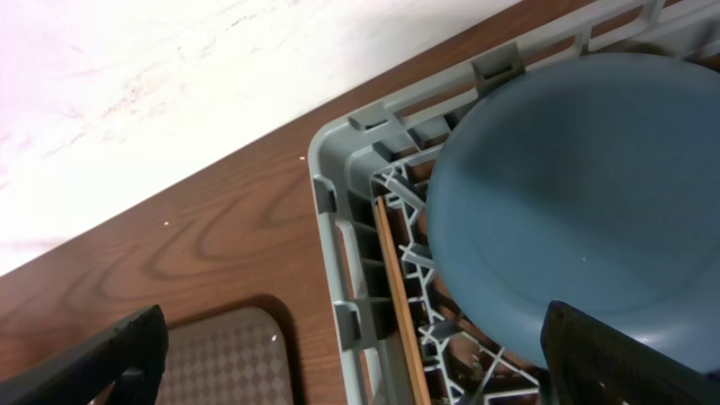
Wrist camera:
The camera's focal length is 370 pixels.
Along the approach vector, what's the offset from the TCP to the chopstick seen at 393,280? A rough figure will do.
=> 0.18 m
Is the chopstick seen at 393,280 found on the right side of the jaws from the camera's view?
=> Yes
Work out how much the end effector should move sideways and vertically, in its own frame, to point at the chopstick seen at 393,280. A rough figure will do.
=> Right: 0.03 m; down: 0.12 m
